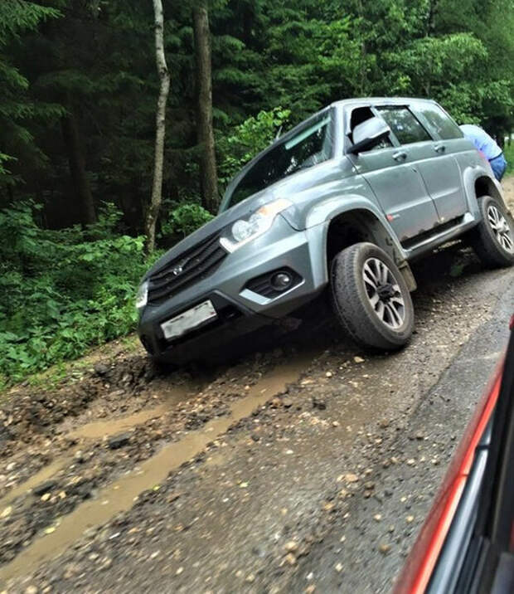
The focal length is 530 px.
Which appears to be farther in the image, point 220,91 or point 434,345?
point 220,91

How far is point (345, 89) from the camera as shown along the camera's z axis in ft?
50.1

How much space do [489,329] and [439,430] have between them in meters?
1.66

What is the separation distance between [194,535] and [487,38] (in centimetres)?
2403

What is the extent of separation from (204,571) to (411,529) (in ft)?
2.78

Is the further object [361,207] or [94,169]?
[94,169]

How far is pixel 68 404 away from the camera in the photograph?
13.5ft

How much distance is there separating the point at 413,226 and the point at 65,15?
30.5 feet

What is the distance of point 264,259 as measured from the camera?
3.54 m

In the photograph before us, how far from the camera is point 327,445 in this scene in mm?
2854

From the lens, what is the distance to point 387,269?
4062 mm

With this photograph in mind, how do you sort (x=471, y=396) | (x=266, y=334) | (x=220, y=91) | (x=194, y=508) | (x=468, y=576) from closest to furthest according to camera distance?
(x=468, y=576)
(x=194, y=508)
(x=471, y=396)
(x=266, y=334)
(x=220, y=91)

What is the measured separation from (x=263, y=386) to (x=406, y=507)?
164 cm

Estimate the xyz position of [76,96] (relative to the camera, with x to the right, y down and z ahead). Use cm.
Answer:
(-365, -405, 1062)

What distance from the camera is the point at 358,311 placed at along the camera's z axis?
3.60 metres

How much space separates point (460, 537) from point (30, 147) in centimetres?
957

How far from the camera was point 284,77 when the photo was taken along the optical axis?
1354cm

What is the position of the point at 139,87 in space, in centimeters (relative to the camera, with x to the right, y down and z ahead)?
(-247, -441, 1107)

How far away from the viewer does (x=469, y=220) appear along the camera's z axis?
545cm

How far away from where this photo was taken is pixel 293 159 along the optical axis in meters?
4.70

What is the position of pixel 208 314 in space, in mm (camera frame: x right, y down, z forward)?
(-338, 119, 3664)

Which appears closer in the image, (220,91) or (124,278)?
(124,278)

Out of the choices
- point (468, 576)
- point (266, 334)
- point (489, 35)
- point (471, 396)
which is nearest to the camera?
point (468, 576)
